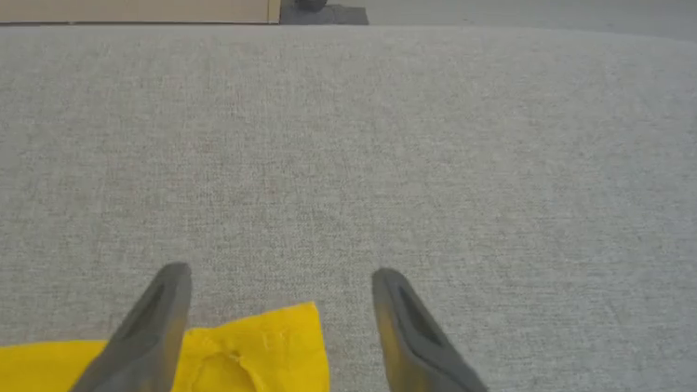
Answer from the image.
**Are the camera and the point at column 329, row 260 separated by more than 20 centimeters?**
no

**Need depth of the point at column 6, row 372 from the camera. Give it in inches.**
Depth: 4.6 inches.

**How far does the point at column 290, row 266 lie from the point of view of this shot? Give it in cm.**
Estimated at 16.0 centimeters.

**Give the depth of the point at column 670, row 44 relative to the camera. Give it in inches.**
Looks like 11.8 inches.

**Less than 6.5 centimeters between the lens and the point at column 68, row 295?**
no

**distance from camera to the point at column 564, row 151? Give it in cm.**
The depth is 22.0 centimeters.

